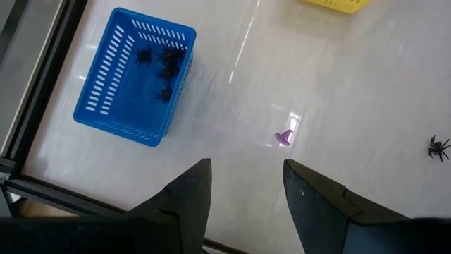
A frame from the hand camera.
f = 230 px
Turning the photo upside down by flipping it top to bottom, on which side would the black spider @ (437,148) appear, left or right?
right
Which side of the frame, right or left, holds the black spider?
right
If the image were rotated 180 degrees, which side would the blue basket @ (121,109) be on, right or left?
right
Suppose the image is cut in two down the middle and only the left piece is saved. Is the blue basket @ (121,109) in the saved piece?
yes
